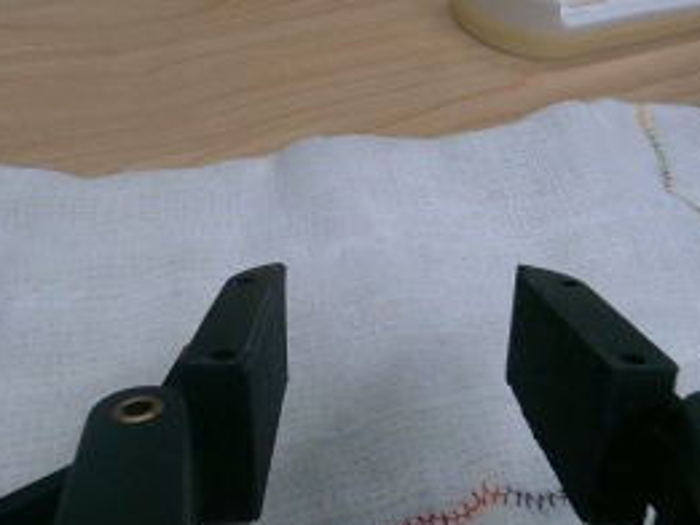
What depth would a depth sensor at the camera report for point <682, 14>? Answer in inches.
Close to 10.5 in.
Does the cloth located at <379, 226> or point <671, 95> sit farther from the camera?
Point <671, 95> is farther.
Work out how far point <113, 196> is from the camera's viewpoint. Answer in inches.
Around 6.4 in.
Please tell me the depth of point <84, 191> as seen from the camera. Answer in inches.
Its depth is about 6.4 in.
